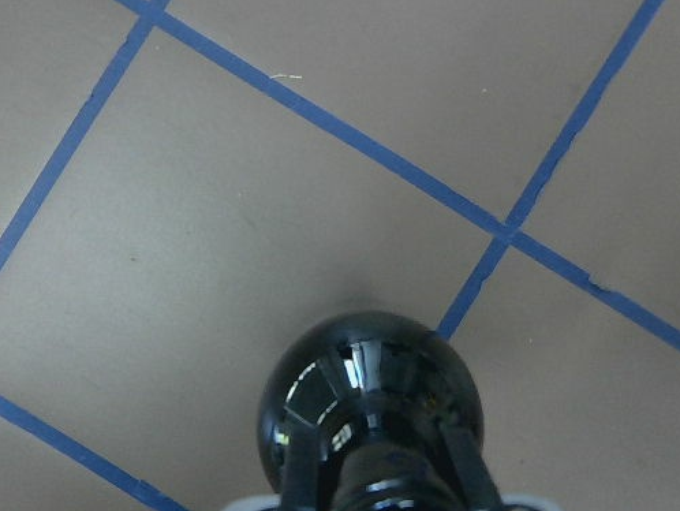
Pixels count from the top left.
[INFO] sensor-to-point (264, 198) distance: 364 mm
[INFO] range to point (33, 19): 359 mm
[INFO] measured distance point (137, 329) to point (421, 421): 230 mm
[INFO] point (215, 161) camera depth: 363 mm
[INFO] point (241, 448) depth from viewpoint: 369 mm
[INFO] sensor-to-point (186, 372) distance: 367 mm
